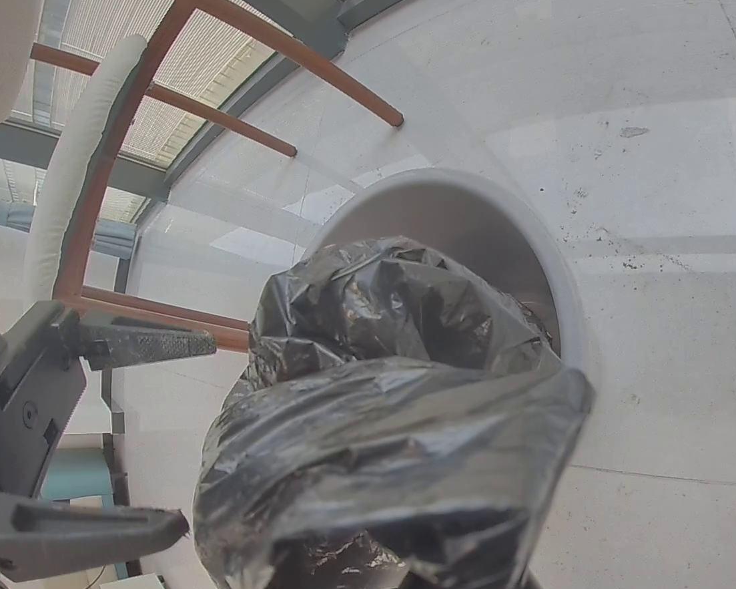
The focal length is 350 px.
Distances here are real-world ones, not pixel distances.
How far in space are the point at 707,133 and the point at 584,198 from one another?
171mm

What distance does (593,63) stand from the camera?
0.370 metres

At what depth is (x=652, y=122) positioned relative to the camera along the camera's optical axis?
302 mm

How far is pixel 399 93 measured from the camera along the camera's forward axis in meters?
0.634

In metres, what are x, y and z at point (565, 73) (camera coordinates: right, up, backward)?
(0.252, 0.327, -0.399)

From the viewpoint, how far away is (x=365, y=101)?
21.76 inches

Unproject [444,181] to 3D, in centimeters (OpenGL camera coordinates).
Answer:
(4.0, 6.4, -18.8)

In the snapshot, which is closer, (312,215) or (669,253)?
(669,253)

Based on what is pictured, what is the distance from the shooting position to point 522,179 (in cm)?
41.2

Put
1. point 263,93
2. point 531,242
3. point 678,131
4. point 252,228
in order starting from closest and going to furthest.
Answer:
point 531,242
point 678,131
point 252,228
point 263,93

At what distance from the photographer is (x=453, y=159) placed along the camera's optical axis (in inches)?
19.70

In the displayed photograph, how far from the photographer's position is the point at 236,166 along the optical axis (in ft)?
3.742

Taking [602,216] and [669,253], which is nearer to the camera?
[669,253]

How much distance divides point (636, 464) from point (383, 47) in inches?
35.59

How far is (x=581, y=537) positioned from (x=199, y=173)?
1.704m

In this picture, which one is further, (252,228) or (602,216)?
(252,228)

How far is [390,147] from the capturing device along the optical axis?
61.0cm

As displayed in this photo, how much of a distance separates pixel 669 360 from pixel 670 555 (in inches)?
8.32

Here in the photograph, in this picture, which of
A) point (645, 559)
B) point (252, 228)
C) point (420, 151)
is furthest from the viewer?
point (252, 228)

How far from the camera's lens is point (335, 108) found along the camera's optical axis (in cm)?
78.1

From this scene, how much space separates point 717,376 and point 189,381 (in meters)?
1.295

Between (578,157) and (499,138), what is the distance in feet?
0.406

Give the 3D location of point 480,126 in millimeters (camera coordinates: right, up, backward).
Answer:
(153, 256, -480)
